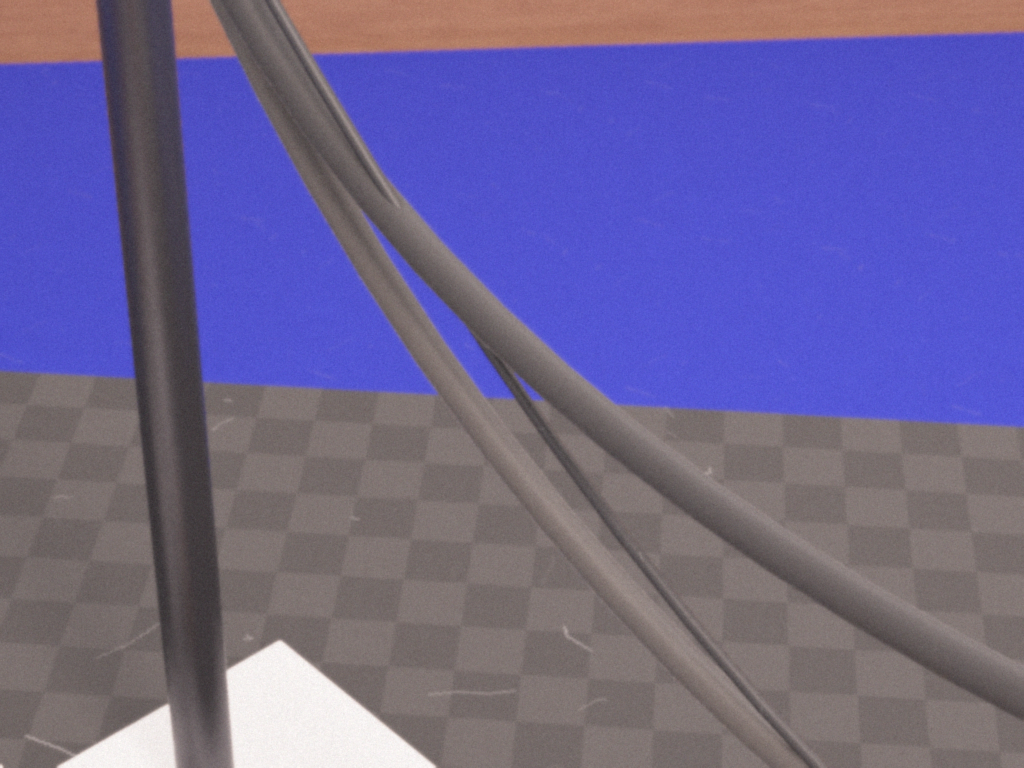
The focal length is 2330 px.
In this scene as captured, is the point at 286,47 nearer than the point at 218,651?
Yes

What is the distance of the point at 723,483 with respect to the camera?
0.898m

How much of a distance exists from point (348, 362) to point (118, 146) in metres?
1.979

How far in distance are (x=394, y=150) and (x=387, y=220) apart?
244.1 centimetres

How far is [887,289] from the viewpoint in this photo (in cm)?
270.1

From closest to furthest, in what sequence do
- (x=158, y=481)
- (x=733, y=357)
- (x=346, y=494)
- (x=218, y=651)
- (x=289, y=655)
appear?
1. (x=158, y=481)
2. (x=218, y=651)
3. (x=289, y=655)
4. (x=346, y=494)
5. (x=733, y=357)

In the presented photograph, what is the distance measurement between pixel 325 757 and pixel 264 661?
51mm

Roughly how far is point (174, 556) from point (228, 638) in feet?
0.518

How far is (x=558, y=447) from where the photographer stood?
0.514m

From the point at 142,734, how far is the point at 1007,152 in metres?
2.359

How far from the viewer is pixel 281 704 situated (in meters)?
0.775

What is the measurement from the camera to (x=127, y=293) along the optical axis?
0.623m

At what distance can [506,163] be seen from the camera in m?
2.925

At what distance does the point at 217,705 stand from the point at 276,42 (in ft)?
0.821

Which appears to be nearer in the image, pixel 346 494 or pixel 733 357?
pixel 346 494

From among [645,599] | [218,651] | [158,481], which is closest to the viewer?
[645,599]

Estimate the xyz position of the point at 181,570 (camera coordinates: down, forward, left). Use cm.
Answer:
(5.4, 67.4, 9.6)

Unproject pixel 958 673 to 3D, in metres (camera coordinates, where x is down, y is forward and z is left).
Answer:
(0.054, 0.438, -0.084)

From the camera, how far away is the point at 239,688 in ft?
2.562

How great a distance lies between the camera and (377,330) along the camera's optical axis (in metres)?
2.622

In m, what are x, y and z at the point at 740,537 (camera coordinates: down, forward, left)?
(0.031, 0.472, -0.046)

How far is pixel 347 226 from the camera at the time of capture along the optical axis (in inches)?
21.24
